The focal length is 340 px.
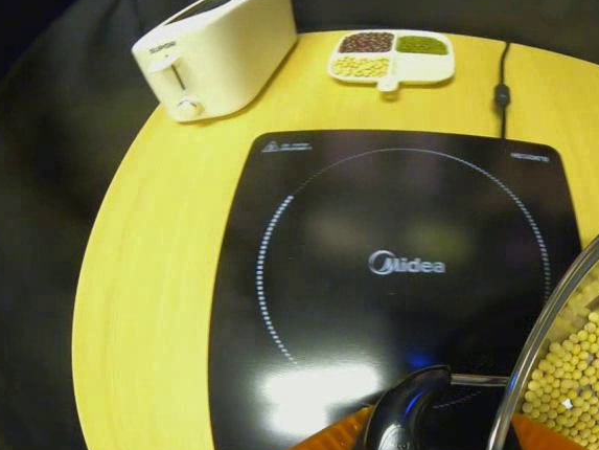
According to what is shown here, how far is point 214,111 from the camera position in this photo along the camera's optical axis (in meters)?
0.377

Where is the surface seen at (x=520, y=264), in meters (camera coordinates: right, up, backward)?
(0.144, -0.027, -0.184)

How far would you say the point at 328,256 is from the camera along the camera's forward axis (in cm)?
22.0

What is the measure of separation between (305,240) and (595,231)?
264 mm

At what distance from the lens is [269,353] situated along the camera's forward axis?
0.202 meters

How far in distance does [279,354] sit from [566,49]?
586 mm

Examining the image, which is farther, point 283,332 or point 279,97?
point 279,97

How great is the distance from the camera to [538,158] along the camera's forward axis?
0.726 feet

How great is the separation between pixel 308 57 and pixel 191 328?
0.404m

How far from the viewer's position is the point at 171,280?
30.1cm

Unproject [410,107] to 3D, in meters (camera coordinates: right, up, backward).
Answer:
(0.109, 0.153, -0.341)

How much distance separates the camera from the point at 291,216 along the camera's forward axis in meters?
0.242

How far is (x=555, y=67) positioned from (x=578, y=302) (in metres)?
0.438

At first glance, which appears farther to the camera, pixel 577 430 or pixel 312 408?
pixel 312 408

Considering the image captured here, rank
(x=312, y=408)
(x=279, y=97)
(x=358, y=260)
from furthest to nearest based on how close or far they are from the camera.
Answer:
(x=279, y=97)
(x=358, y=260)
(x=312, y=408)

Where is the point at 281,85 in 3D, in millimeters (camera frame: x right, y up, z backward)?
(-41, 202, -405)

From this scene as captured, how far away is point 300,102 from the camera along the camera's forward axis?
0.378m

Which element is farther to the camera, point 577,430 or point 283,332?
point 283,332

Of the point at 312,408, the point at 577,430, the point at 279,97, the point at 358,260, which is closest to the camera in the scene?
the point at 577,430

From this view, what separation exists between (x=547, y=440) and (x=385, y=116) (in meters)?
0.350

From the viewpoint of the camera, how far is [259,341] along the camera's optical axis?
0.679ft

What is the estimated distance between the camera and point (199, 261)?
30.2 cm

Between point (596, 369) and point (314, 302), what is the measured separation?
7.12 inches
